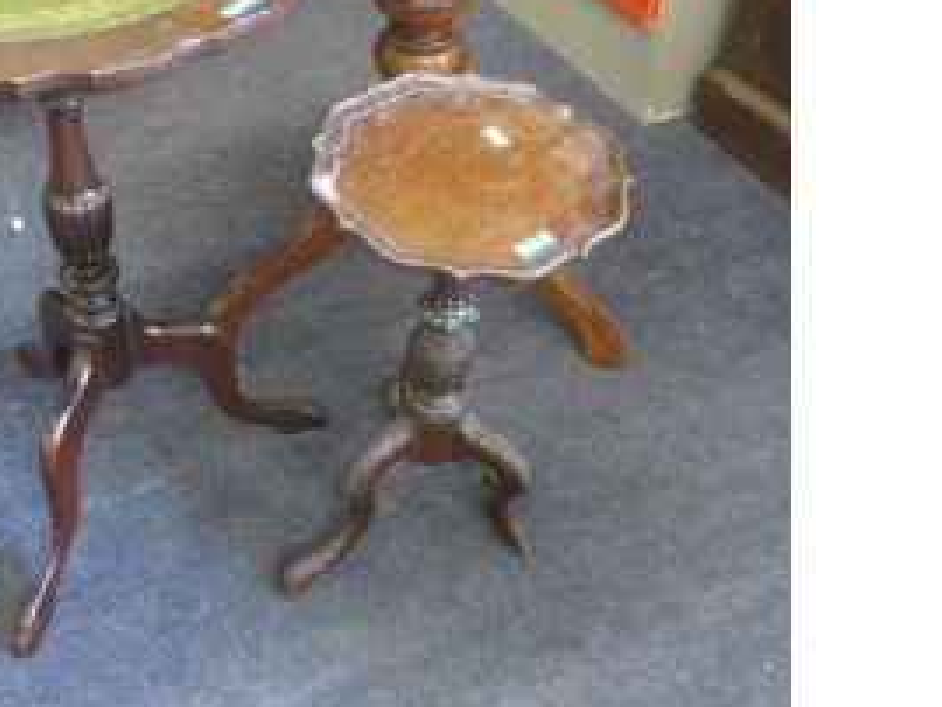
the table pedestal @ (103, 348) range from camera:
5.2 ft
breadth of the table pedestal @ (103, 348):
1.0 ft
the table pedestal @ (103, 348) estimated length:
1.8 ft
